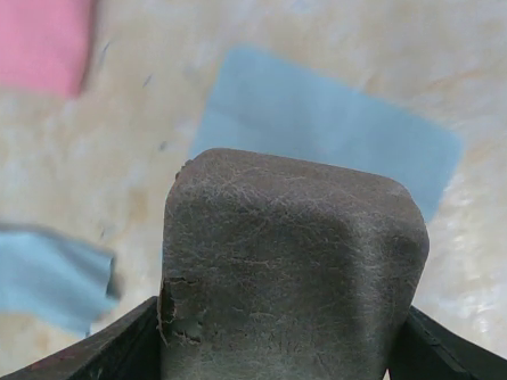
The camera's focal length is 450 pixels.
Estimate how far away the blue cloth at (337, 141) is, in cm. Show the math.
Physical size ≈ 13.7 cm
Edges: (208, 98), (449, 178)
Apparent size = √((449 − 208)² + (178 − 98)²) = 254 px
Depth = focal length × physical size / apparent size = 450 × 13.7 / 254 = 24.3 cm
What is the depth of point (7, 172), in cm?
26.2
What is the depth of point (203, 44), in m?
0.237
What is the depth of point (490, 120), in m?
0.230
